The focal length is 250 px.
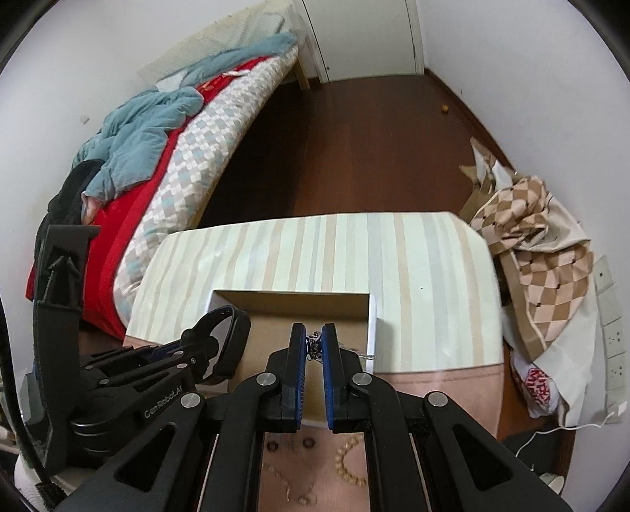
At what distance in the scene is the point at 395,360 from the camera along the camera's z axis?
0.24m

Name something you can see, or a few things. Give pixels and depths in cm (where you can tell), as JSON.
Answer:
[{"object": "bed", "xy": [163, 164], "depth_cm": 57.8}, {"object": "thin silver chain", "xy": [314, 346]}, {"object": "strap", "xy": [231, 336]}, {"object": "bead bracelet", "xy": [347, 463]}, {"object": "fine chain", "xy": [291, 487]}]

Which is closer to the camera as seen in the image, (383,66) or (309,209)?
(309,209)

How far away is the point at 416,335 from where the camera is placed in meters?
0.25

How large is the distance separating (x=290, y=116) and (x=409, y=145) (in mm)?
918

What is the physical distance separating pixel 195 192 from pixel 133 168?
24.6cm

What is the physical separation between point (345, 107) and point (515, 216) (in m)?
1.39

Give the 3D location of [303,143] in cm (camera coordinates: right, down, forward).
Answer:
(-6.4, -64.2, 130.6)

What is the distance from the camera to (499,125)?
31.20 inches

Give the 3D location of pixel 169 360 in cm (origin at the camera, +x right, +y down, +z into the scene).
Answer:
(-9.4, 6.6, 12.7)

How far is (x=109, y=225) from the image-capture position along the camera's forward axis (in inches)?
19.03

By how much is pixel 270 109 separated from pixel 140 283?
179.5 centimetres

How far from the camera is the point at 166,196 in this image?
1.707 feet

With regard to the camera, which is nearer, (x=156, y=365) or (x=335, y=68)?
(x=156, y=365)

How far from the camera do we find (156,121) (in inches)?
23.81

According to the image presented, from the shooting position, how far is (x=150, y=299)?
15.01 inches

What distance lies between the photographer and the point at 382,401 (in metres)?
0.06

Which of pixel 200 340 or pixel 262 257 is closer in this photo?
pixel 200 340
